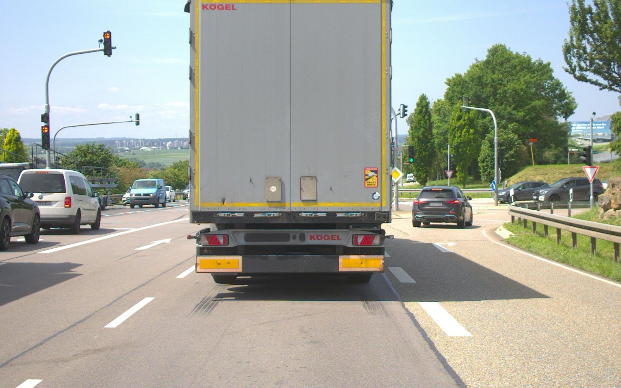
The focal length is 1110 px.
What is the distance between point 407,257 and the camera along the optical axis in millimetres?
22754

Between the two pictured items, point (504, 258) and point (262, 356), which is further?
point (504, 258)

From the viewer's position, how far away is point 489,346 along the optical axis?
10.6 metres

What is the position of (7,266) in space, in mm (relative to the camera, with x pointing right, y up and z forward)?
(-5273, -1336, 19409)

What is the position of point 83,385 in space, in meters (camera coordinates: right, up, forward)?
(-1.68, -1.45, 8.25)

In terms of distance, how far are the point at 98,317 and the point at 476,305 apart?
4.75 m

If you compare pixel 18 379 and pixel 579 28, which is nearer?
pixel 18 379

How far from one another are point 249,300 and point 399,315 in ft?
7.28

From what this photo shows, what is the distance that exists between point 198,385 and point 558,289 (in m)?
9.19

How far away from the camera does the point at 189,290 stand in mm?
15373

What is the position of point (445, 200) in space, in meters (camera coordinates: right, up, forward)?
(4.64, -0.34, 37.56)

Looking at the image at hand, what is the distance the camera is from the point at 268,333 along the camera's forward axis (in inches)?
438

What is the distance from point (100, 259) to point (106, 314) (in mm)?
8951

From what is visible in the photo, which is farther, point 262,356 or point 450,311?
point 450,311

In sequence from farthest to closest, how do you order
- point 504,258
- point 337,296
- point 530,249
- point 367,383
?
point 530,249 → point 504,258 → point 337,296 → point 367,383

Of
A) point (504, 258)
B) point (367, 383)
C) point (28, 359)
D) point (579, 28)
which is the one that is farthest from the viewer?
point (579, 28)

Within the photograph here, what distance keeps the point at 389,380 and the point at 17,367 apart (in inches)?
118

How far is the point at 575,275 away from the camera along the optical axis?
19008 mm

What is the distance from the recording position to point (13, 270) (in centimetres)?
1863

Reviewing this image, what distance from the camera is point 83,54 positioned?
39.3 metres

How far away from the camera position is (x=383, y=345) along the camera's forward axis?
34.7 ft

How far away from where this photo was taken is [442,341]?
35.4ft

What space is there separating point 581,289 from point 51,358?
30.2ft
